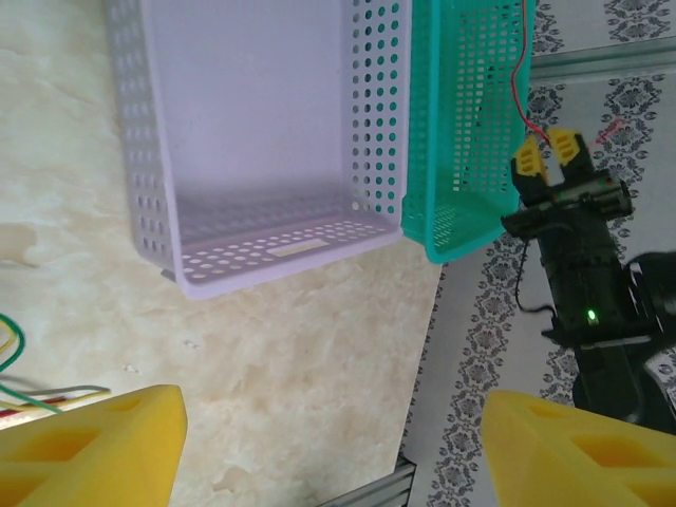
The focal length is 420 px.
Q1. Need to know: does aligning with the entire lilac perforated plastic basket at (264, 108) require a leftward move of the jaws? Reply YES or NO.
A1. YES

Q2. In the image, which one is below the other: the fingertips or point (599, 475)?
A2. point (599, 475)

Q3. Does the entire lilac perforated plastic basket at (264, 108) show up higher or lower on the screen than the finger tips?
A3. higher

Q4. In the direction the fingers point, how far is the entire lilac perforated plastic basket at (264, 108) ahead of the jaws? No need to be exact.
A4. around 328 millimeters

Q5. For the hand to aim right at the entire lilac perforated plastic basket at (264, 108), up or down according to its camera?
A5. up

